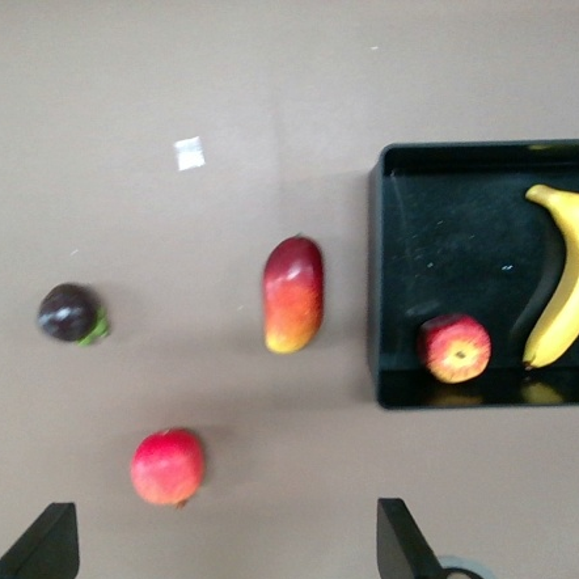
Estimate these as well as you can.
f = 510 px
Q1. Does a leftward nudge carry the apple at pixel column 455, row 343 away from the centre or toward the centre of the image?
A1. toward the centre

Q2. Laying a cloth over one half of the frame, left or right, which half leaves the apple covered?
A2. right

